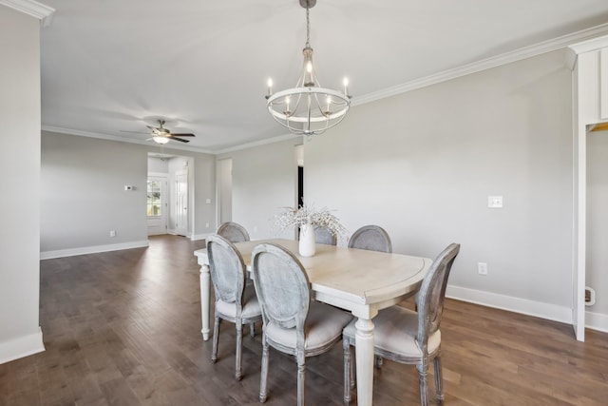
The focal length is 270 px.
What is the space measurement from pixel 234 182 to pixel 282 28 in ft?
17.7

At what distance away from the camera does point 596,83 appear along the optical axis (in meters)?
2.18

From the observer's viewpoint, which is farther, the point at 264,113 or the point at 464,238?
the point at 264,113

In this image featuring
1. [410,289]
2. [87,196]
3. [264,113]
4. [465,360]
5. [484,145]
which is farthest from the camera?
[87,196]

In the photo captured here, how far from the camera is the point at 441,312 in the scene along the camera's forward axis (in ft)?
5.04

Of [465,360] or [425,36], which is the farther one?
[425,36]

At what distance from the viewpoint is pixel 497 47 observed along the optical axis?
2.64 meters

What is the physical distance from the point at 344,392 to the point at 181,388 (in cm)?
101

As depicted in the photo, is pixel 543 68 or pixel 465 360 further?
pixel 543 68

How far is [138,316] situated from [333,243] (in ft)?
6.97

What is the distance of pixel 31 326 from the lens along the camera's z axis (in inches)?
82.6

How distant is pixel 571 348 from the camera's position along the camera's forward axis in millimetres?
2127

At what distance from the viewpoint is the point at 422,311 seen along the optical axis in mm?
1367

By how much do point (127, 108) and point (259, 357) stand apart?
4312mm

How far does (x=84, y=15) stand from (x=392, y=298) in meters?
3.08

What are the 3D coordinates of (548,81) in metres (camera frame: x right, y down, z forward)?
(2.34, -1.16, 2.62)

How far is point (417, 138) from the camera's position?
339cm

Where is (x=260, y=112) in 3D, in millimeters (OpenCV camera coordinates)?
(-730, -1525, 4625)

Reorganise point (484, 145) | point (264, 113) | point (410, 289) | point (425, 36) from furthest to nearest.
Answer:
point (264, 113) > point (484, 145) > point (425, 36) > point (410, 289)

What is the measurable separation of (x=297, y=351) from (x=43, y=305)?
3.28 meters

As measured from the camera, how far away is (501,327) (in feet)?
8.11

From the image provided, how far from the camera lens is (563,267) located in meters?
2.56

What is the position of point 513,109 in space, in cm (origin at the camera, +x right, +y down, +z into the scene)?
(212, -94, 277)
